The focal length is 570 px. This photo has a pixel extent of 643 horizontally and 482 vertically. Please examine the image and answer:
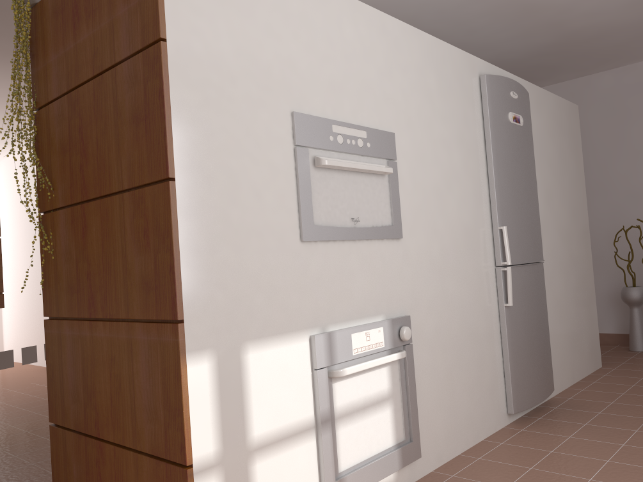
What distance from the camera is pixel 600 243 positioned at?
524 cm

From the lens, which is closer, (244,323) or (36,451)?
(244,323)

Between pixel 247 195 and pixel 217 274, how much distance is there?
278 mm

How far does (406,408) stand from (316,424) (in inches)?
21.2

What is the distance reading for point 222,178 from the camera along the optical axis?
5.68ft

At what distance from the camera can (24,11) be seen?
7.11ft

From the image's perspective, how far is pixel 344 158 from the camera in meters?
2.16

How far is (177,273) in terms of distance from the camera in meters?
1.59

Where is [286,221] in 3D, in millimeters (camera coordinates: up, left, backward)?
(66, 119, -1919)

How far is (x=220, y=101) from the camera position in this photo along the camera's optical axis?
1748mm

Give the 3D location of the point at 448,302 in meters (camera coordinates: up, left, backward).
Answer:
(-0.29, -0.60, -2.68)

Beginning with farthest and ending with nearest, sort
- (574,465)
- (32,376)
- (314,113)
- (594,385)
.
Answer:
(32,376) → (594,385) → (574,465) → (314,113)

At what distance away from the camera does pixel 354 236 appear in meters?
2.17

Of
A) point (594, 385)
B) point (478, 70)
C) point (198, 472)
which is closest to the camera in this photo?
point (198, 472)

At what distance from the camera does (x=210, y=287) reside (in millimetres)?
1666

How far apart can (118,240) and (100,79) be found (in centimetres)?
53

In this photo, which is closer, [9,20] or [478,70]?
[478,70]

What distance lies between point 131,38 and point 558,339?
314cm

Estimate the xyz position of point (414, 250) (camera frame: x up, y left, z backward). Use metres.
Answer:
(-0.04, -0.41, -2.49)

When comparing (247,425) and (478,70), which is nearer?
(247,425)

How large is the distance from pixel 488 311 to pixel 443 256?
0.51m

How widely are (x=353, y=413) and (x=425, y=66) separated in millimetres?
1625

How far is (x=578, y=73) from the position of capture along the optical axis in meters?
5.21
